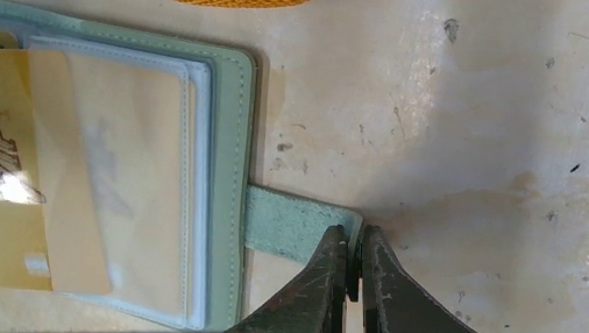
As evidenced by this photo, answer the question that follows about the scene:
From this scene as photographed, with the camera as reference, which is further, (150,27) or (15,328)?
(15,328)

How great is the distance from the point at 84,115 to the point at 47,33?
0.098 ft

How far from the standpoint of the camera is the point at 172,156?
6.38 inches

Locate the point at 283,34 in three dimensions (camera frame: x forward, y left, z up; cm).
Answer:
(14.3, 0.3, 3.7)

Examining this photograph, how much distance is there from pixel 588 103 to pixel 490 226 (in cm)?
4.2

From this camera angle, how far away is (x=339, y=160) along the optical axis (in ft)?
0.483

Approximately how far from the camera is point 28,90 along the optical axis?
0.555 feet

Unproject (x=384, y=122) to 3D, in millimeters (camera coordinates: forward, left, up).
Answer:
(138, -25, 12)

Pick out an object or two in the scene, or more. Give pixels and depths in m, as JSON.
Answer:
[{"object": "holder", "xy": [227, 117], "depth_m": 0.155}]

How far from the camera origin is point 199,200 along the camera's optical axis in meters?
0.164

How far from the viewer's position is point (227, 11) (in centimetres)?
14.9

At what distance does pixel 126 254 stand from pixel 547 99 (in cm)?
14.3

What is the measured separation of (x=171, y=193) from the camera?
0.547 ft

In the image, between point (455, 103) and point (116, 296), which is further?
point (116, 296)

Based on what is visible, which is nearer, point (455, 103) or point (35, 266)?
point (455, 103)

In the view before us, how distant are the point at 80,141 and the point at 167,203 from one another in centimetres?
3.4

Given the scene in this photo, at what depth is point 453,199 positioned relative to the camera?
0.445ft

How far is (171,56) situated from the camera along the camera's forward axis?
0.508ft
